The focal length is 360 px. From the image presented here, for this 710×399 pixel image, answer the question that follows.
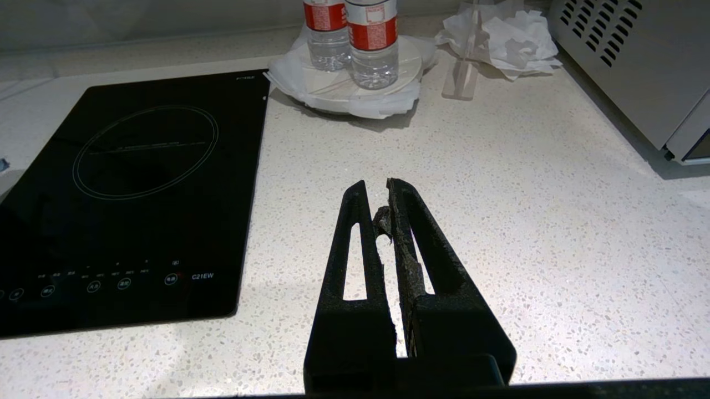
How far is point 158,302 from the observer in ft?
1.077

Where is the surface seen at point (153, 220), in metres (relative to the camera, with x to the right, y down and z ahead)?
(-0.227, 0.021, 0.394)

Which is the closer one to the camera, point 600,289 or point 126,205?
point 600,289

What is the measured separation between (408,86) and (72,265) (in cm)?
43.5

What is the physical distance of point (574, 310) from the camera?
308 millimetres

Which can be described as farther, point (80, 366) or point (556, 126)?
point (556, 126)

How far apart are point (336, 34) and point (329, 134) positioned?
144 mm

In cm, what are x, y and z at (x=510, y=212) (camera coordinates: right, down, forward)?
(16.1, 1.1, 37.6)

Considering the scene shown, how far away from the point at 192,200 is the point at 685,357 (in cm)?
48.3

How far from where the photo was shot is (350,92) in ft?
1.608

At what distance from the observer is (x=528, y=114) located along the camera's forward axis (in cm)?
47.5

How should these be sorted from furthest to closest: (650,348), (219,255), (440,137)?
1. (440,137)
2. (219,255)
3. (650,348)

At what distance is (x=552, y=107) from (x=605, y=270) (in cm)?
24.7

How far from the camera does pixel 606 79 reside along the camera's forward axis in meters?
0.454

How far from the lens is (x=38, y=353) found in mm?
310

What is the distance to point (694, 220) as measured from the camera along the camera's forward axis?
36.0 centimetres

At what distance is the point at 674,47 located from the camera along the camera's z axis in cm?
36.3

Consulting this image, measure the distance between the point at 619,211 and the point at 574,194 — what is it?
4.5cm

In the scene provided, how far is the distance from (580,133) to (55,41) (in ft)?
2.711

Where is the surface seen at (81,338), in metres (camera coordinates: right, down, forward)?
(-0.247, 0.122, 0.316)

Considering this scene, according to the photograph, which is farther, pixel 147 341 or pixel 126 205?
pixel 126 205

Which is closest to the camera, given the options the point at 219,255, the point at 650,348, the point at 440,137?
the point at 650,348

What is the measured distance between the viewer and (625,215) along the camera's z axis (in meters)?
0.367
